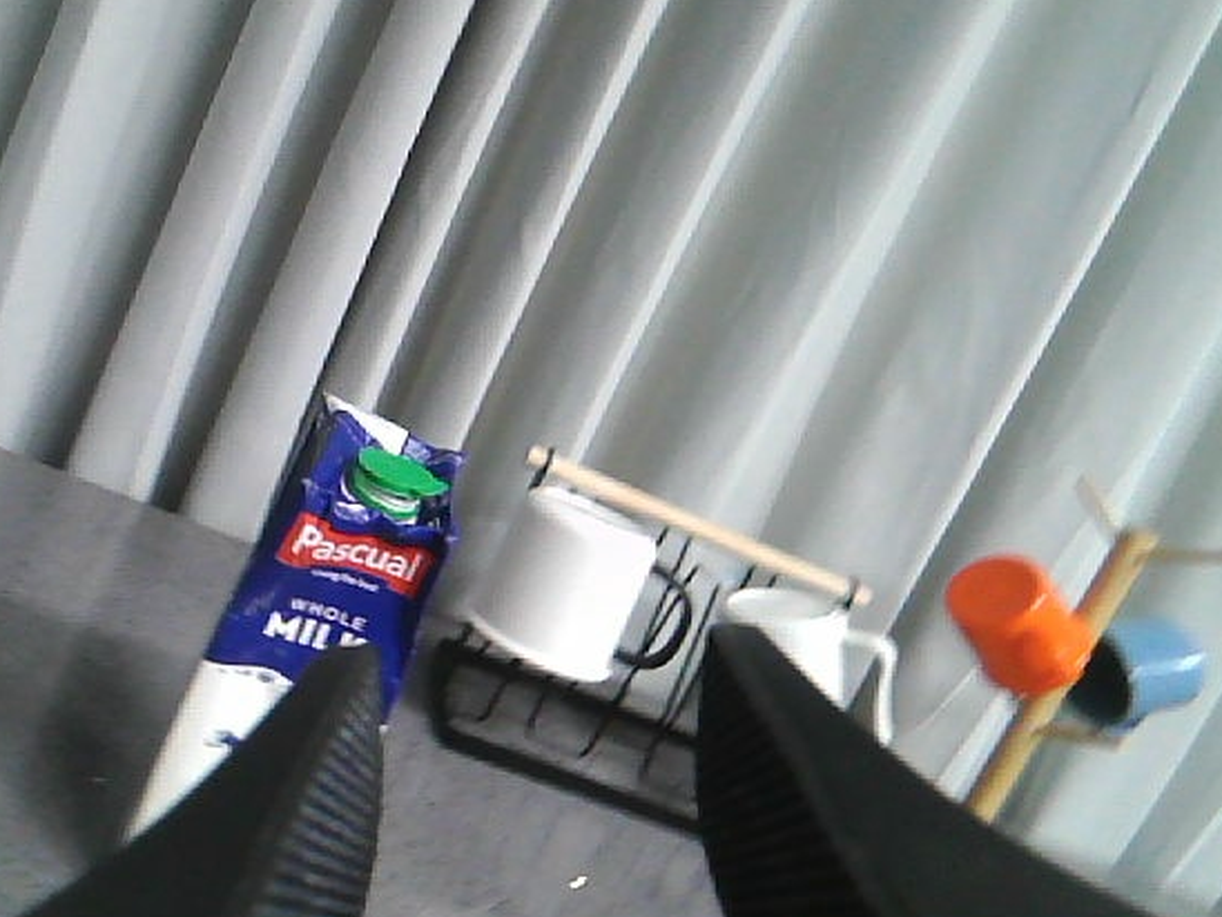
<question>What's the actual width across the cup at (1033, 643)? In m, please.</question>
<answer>0.067m</answer>
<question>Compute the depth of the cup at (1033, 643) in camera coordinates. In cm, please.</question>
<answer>71.8cm</answer>
